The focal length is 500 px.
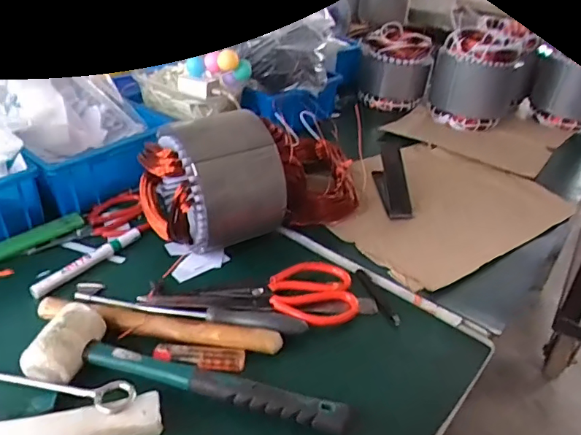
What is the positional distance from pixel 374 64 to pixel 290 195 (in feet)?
1.674

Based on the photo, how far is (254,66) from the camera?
0.829 metres

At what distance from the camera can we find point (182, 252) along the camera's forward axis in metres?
0.612

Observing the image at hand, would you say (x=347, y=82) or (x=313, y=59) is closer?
(x=313, y=59)

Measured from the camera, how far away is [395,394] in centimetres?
52.7

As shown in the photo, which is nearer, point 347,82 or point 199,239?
point 199,239

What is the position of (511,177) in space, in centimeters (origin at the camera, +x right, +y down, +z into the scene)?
(36.6, -6.6, 82.8)

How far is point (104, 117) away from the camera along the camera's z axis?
73.2cm

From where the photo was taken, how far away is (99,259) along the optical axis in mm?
597

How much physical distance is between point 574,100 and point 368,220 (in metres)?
0.512

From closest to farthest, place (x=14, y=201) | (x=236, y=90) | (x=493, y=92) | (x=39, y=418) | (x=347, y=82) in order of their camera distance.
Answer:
(x=39, y=418)
(x=14, y=201)
(x=236, y=90)
(x=493, y=92)
(x=347, y=82)

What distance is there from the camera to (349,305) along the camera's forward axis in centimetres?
54.3

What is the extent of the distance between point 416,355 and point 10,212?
1.639 ft

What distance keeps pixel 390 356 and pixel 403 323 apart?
3.7cm

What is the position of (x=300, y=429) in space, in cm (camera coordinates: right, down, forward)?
(0.8, 18.0, 42.4)

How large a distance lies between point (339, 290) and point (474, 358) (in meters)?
0.155

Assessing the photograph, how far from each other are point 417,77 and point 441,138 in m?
0.142

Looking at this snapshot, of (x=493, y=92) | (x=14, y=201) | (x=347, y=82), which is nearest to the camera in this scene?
(x=14, y=201)

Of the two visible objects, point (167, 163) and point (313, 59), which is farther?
point (313, 59)

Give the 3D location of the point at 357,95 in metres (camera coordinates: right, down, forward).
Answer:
(0.142, -0.258, 1.062)

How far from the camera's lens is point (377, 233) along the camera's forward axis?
26.82 inches

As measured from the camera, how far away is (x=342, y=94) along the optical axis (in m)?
1.096

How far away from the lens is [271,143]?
0.556m
